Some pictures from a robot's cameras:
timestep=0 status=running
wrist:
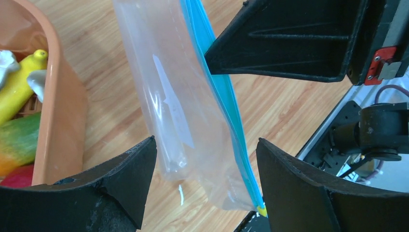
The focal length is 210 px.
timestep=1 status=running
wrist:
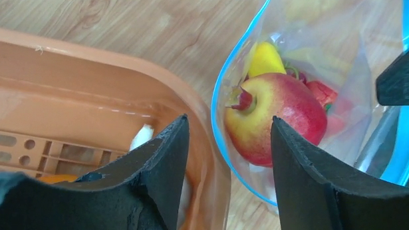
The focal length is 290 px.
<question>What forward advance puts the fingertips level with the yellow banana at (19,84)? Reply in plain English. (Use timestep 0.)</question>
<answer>The fingertips would draw level with the yellow banana at (19,84) after a forward move of 5.0 inches.</answer>
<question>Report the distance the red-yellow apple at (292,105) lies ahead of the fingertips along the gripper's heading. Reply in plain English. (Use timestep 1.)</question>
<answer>Looking down the gripper's axis, the fingertips are behind the red-yellow apple at (292,105) by 1.2 inches.</answer>
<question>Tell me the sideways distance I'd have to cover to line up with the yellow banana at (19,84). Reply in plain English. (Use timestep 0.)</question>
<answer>The left-right offset of the yellow banana at (19,84) with respect to the end effector is 10.0 inches to the left.</answer>
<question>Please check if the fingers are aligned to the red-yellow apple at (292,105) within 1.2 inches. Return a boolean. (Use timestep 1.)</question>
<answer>False</answer>
